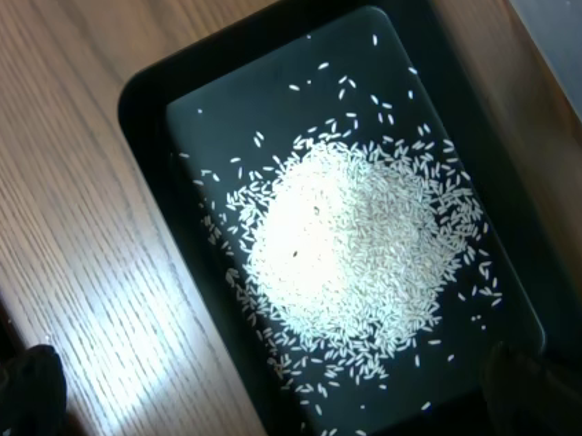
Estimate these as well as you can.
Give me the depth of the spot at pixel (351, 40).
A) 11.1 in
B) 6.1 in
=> A
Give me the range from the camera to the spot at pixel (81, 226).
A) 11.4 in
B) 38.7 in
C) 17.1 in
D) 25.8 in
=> A
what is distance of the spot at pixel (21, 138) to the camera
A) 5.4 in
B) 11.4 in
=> B
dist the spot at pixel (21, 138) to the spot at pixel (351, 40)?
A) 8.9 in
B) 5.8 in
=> A
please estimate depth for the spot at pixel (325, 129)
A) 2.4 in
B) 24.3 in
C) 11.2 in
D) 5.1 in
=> C
